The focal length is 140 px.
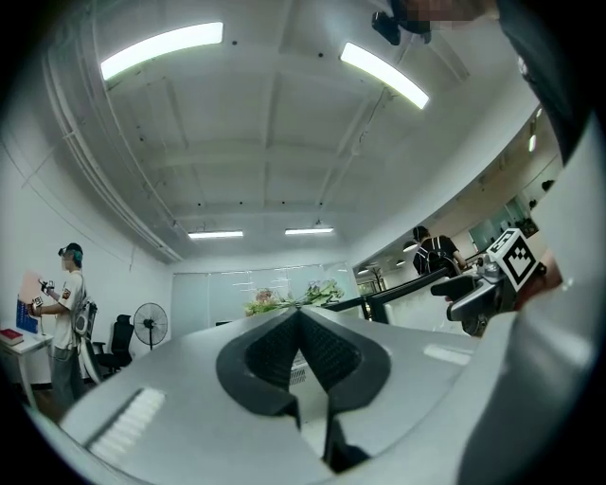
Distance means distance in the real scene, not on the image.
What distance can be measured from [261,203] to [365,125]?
10.038 feet

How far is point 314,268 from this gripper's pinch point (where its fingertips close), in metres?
4.800

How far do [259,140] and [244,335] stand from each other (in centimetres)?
306.4

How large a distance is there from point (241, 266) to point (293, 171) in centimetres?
305.8

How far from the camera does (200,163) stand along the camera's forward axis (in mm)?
2338

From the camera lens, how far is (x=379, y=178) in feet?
12.037

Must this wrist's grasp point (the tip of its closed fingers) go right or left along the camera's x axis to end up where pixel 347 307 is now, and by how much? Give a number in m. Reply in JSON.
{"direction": "right", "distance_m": 0.128}

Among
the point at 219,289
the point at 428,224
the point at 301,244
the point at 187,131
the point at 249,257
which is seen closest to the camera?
the point at 187,131

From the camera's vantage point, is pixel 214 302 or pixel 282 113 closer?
pixel 282 113

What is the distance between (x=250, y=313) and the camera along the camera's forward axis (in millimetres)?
428

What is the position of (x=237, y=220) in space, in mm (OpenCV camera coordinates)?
(-1918, -602, 3950)

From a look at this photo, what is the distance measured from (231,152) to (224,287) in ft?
11.171

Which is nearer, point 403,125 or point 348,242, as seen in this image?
point 403,125

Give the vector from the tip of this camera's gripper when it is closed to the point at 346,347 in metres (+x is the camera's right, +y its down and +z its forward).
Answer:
(0.015, 0.002, -0.047)

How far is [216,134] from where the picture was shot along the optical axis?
77.65 inches

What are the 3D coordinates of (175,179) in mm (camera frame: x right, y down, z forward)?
(-2818, -1362, 2406)

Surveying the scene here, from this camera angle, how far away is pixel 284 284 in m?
4.269

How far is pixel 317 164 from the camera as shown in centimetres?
302.5

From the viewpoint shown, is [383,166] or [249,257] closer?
[383,166]

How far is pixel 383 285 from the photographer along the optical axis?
195.17 inches

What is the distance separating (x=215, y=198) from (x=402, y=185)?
15.877 ft

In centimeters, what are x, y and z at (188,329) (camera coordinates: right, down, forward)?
(-297.1, 231.5, 278.9)

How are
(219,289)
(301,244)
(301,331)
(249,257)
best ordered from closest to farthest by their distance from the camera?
(301,331) → (219,289) → (249,257) → (301,244)

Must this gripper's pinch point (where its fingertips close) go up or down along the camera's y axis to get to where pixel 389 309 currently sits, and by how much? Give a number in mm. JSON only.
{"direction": "down", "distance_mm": 150}

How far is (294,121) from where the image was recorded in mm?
2108

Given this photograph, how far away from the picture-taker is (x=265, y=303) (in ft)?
1.535

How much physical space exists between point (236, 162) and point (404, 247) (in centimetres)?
569.6
